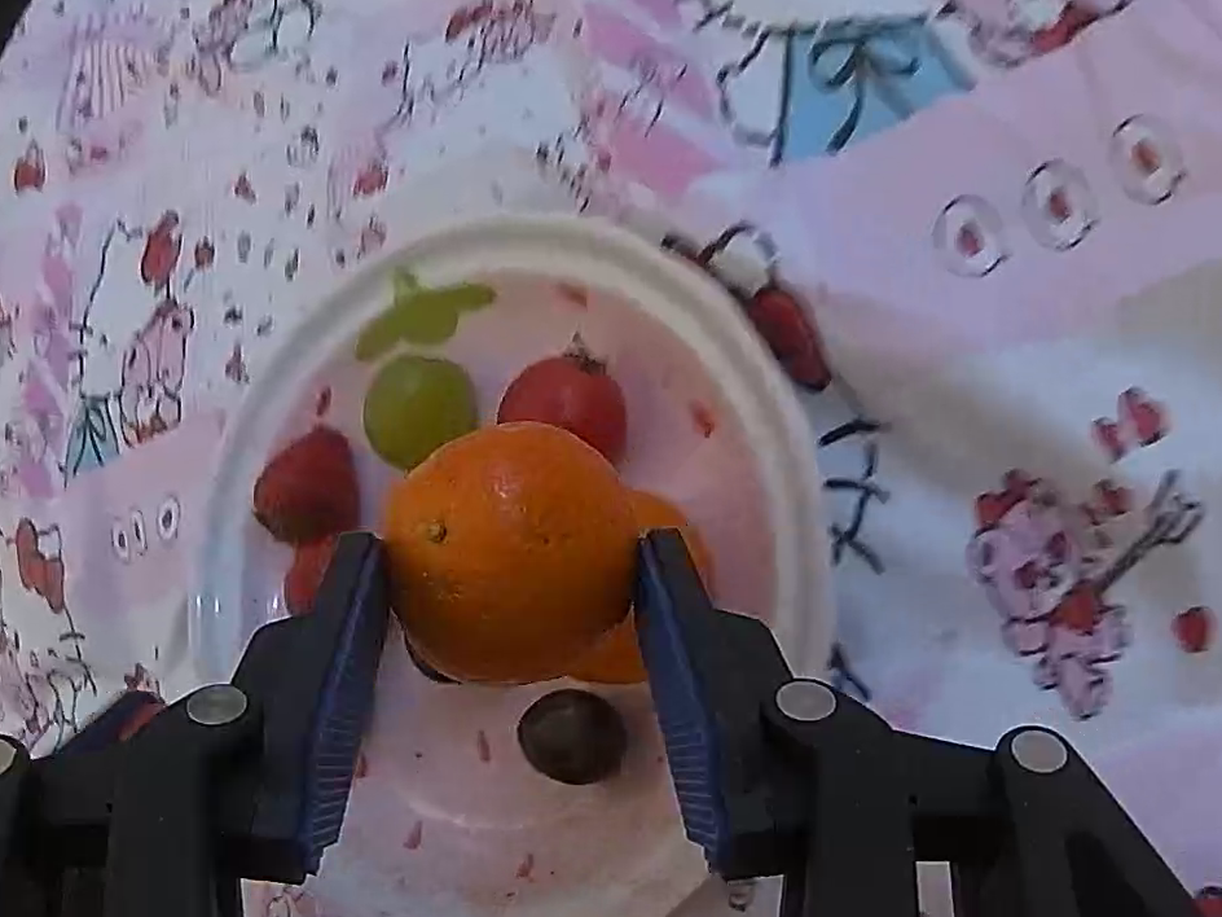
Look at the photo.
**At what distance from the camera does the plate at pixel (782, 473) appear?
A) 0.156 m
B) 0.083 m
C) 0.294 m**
A) 0.156 m

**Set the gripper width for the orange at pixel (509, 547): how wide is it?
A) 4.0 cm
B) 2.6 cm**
A) 4.0 cm

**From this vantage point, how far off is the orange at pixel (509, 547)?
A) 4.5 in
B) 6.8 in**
A) 4.5 in

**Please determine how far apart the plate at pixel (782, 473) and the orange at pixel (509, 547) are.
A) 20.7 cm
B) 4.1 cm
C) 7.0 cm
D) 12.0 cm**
C) 7.0 cm

